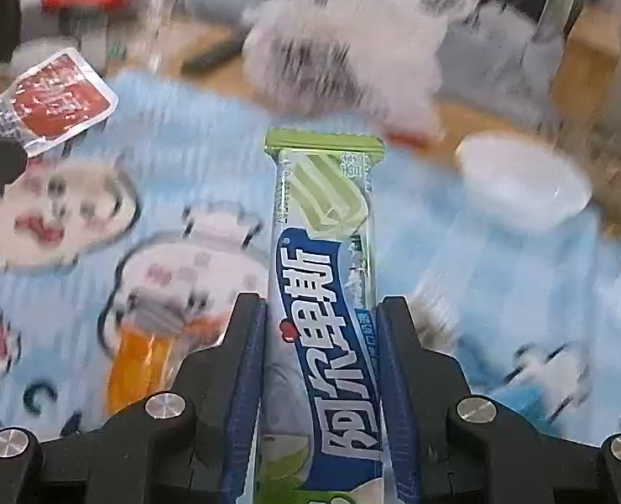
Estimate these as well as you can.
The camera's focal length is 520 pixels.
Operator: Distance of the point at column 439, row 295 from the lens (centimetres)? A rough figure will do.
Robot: Around 39 cm.
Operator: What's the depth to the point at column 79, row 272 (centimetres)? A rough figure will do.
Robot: Around 35 cm.
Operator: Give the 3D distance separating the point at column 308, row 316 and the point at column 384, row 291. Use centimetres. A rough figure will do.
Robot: Around 27 cm.
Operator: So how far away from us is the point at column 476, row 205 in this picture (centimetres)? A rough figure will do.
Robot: Around 48 cm.
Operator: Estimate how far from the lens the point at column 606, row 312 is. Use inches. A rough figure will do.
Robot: Around 15 in.
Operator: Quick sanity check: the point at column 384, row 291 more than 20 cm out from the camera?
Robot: Yes.
